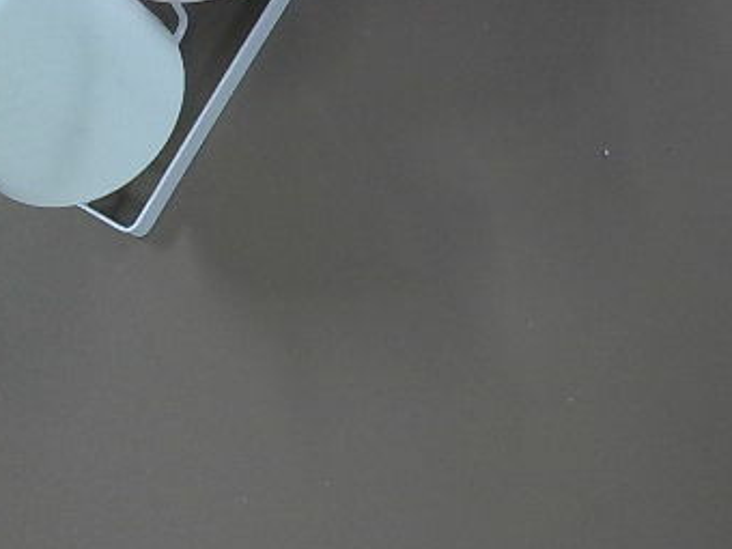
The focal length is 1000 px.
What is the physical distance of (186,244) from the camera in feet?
1.33

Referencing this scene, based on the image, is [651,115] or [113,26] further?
[651,115]

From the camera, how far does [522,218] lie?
38.9 cm

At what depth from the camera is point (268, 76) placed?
0.41 meters

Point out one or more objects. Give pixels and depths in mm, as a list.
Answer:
- cup rack [141,220]: 401 mm

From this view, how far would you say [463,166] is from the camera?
0.39m

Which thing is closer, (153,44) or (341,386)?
(153,44)

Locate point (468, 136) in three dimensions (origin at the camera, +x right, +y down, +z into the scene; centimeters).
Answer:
(4.1, -5.5, 39.5)

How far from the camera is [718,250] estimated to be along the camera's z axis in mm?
378

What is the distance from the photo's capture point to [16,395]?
1.335 feet

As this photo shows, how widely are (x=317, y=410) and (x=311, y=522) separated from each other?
0.04 metres

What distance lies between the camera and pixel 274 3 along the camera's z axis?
1.322ft

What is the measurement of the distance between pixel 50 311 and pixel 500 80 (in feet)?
0.66

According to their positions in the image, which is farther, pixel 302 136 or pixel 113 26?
pixel 302 136

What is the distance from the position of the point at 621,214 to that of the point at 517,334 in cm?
6.2

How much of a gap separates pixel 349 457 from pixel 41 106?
0.18 metres

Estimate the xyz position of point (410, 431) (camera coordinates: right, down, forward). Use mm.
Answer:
(17, 61, 386)

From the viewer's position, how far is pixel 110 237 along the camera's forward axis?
0.41 m
